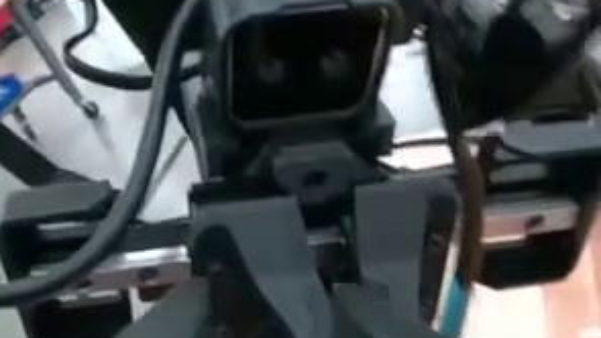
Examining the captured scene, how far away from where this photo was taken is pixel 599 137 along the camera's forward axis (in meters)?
0.210

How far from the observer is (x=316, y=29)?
0.570ft

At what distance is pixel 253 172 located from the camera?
0.194 m

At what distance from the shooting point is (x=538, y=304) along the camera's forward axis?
61.9cm

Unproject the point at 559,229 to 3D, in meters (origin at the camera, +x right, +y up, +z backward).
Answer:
(0.081, -0.019, -0.222)

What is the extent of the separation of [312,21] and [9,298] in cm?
10.7

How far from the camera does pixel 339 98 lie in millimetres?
193

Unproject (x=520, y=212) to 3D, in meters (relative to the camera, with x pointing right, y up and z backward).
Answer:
(0.067, -0.014, -0.214)

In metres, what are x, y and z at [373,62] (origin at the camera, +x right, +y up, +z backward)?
(0.019, 0.029, -0.186)

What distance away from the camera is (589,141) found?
0.685 feet

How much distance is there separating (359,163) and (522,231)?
6.4cm

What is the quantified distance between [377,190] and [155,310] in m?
0.103

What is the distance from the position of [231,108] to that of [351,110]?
1.37 inches

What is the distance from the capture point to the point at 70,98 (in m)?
4.486

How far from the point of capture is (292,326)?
0.159 meters

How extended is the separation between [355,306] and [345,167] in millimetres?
94

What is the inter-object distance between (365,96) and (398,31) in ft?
0.071

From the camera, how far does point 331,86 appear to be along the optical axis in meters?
0.190
